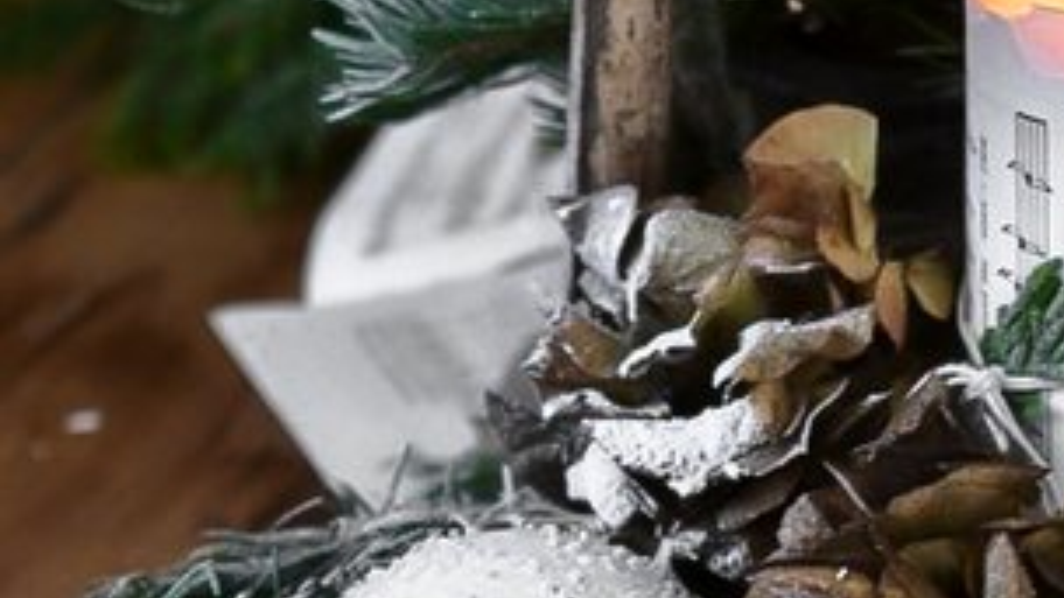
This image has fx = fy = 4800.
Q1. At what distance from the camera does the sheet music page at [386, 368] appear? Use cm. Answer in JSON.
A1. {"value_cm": 110.5}

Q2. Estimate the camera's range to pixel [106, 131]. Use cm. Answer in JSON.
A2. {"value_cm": 119.9}

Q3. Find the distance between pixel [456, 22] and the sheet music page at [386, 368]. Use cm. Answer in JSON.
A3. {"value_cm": 16.6}

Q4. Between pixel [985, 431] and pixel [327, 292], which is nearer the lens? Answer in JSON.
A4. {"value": "pixel [985, 431]"}

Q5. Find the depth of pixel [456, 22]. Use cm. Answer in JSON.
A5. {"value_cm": 95.1}

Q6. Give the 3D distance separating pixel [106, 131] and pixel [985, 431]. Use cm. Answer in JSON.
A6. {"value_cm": 42.2}

